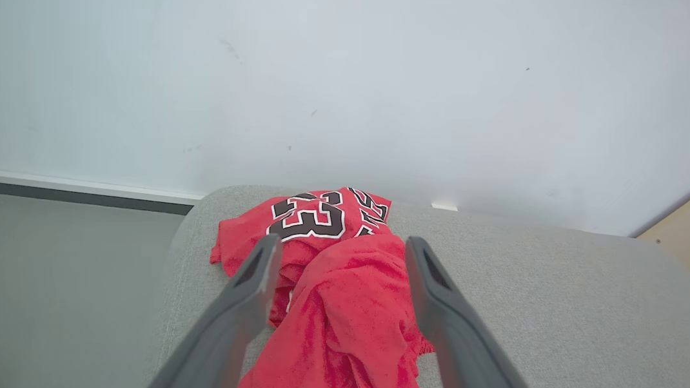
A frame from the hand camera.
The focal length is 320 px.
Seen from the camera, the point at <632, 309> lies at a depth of 43 centimeters.
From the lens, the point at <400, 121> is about 63 centimeters away.
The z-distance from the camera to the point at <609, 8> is 50 centimeters.
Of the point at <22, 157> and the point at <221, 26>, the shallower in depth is the point at <221, 26>.
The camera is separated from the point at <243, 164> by 69 centimeters.
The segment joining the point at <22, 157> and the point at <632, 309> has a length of 115 centimeters.
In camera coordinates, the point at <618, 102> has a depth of 61 centimeters.
